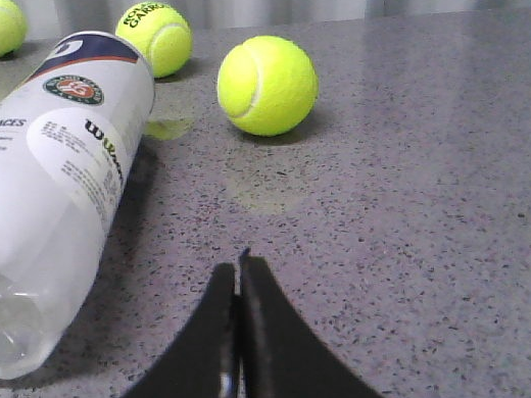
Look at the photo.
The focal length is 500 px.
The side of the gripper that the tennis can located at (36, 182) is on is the left.
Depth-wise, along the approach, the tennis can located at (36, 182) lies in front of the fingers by 2.6 inches.
